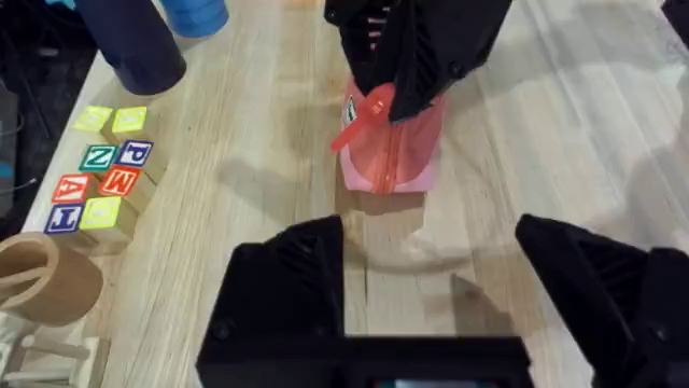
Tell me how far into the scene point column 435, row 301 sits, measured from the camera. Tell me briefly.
The camera is separated from point column 435, row 301 by 31.4 cm.
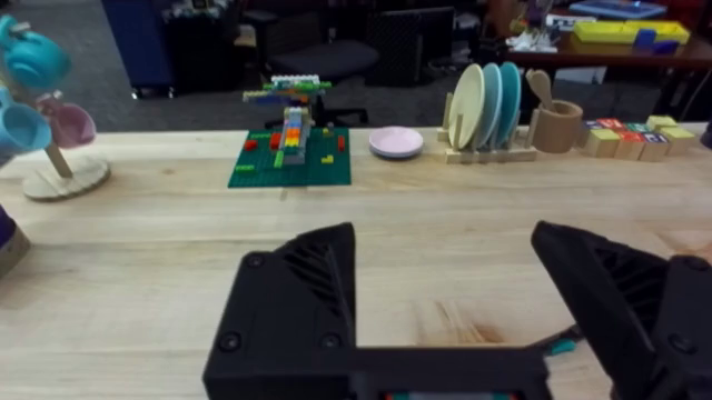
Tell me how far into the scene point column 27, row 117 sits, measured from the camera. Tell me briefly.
The camera is separated from point column 27, row 117 by 43.6 cm.
